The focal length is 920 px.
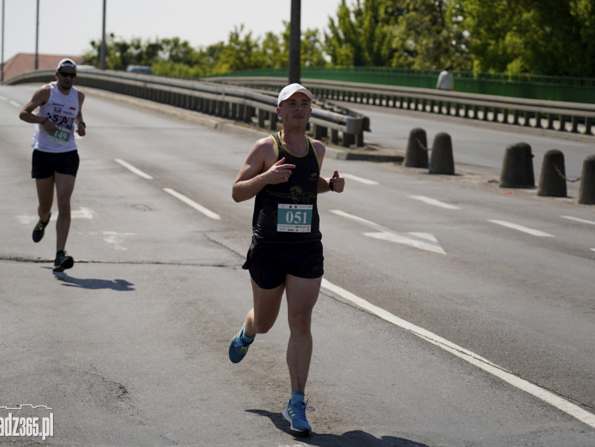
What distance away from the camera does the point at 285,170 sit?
5277 millimetres

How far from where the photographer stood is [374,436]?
5109 mm

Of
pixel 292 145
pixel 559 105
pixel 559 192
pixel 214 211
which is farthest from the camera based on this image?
pixel 559 105

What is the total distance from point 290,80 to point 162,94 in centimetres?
1451

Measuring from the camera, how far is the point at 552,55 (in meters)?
44.4

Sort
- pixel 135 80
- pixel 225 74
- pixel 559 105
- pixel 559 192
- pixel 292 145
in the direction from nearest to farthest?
pixel 292 145
pixel 559 192
pixel 559 105
pixel 135 80
pixel 225 74

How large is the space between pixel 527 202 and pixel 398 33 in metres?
51.8

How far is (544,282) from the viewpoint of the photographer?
9.60 meters

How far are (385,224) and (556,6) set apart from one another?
110 ft

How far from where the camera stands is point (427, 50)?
6343 centimetres

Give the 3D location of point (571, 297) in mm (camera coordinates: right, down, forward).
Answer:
(2638, 716, 8916)

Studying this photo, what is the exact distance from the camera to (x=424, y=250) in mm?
11228

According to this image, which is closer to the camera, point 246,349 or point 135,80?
point 246,349

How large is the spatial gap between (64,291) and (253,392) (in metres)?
3.33

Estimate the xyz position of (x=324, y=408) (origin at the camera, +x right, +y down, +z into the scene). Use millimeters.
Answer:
(166, 1117, 5566)

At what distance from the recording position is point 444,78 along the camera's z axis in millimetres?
38755

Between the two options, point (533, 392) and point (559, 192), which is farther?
point (559, 192)

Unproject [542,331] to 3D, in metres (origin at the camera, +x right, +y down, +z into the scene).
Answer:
(2.00, 0.89, 7.57)

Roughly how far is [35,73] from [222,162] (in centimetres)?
4942

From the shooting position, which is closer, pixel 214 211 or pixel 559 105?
pixel 214 211

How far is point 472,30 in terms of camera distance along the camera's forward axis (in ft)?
177

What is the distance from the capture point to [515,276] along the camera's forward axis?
32.2 ft

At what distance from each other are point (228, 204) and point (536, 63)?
3371 cm
